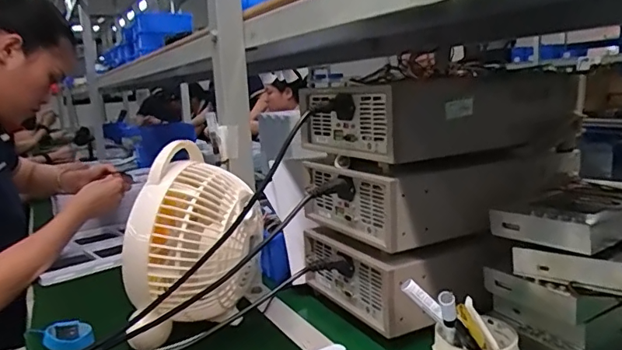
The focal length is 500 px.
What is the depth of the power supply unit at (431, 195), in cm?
71.5
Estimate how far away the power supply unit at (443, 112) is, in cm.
69.9
